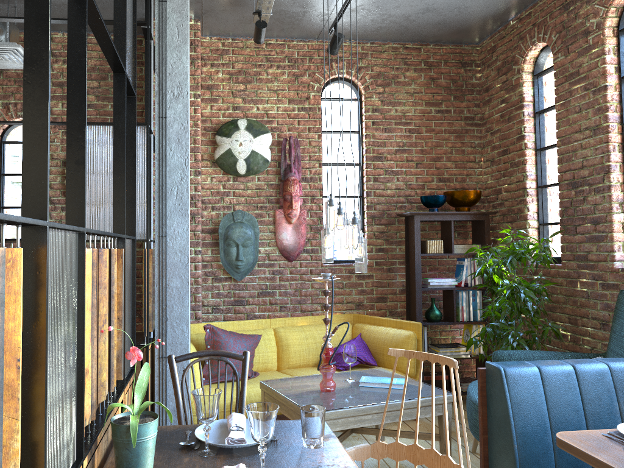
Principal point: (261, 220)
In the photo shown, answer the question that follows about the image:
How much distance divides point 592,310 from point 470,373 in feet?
5.17

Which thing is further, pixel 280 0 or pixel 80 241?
pixel 280 0

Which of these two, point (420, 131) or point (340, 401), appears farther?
point (420, 131)

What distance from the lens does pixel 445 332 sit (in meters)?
5.01

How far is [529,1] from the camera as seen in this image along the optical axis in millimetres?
4311

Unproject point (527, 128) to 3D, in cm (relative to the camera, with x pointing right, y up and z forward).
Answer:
(222, 76, 448)

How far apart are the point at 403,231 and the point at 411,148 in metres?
0.80

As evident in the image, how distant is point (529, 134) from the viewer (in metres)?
4.48

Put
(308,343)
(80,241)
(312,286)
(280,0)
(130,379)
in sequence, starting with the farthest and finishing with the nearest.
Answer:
(312,286), (308,343), (280,0), (130,379), (80,241)

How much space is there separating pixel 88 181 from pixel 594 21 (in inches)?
137

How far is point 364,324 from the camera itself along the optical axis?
4.72 meters

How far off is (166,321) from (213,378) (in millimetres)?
881

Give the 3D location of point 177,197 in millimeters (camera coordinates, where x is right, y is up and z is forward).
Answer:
(-515, 138, 3316)

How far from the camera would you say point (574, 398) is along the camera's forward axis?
239cm

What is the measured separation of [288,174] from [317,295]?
114 centimetres

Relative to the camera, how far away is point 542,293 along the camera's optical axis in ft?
12.6

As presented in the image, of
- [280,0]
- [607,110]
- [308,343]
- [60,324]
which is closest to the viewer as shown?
[60,324]

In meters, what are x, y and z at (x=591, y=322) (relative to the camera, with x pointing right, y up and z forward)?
(2.28, -0.71, 3.70)

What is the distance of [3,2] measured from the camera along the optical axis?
4.21 metres

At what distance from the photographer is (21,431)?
1.05 meters

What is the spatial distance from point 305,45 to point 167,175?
2.40 m

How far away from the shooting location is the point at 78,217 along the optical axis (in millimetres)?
1415

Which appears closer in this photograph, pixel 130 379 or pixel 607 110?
pixel 130 379
